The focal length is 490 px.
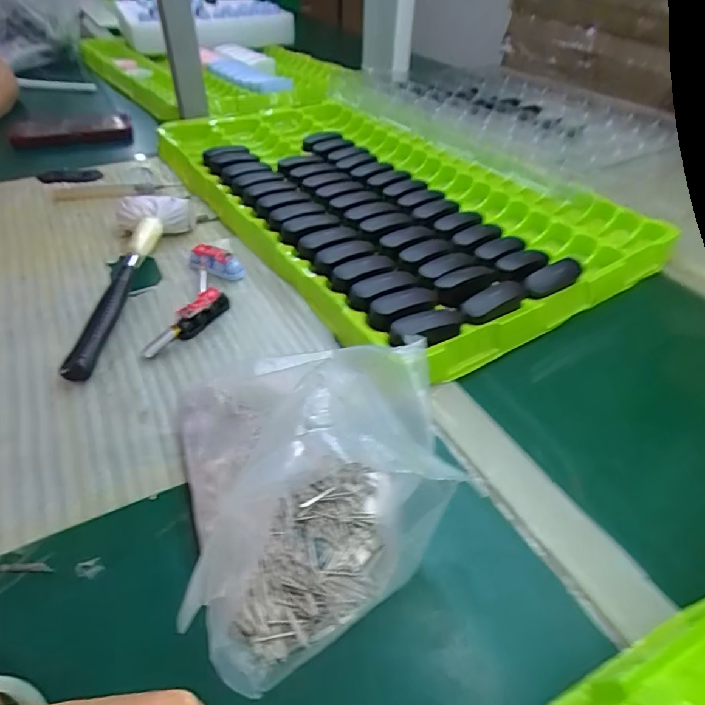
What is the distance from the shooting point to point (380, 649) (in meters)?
0.251

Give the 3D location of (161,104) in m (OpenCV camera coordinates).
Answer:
(-0.288, -0.373, 0.731)

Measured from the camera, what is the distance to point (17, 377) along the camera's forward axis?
14.74 inches

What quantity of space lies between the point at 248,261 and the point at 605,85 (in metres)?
1.086

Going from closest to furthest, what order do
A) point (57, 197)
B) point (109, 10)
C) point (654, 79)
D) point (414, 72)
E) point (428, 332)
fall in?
point (428, 332)
point (57, 197)
point (414, 72)
point (654, 79)
point (109, 10)

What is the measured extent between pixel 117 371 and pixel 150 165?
0.396 m

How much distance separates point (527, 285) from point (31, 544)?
41.1 centimetres

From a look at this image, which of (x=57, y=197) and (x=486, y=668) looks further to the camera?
(x=57, y=197)

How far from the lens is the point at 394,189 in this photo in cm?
56.5

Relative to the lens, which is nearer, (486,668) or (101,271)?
(486,668)

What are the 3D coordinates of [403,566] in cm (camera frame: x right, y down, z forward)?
(2.8, 12.0, 27.1)

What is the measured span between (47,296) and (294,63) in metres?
0.849

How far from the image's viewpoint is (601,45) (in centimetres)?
109.0

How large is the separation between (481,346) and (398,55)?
0.684 m

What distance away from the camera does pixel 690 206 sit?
0.636 meters

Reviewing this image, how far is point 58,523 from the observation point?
0.293m

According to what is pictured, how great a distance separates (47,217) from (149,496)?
40.6 centimetres

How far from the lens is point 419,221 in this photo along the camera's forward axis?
0.510m

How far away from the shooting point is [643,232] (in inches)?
20.95

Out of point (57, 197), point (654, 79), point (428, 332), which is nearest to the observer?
point (428, 332)

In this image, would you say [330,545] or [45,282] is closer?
[330,545]

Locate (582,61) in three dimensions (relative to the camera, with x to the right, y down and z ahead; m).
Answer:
(0.538, -0.680, 1.135)

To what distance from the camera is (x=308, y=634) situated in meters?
0.249
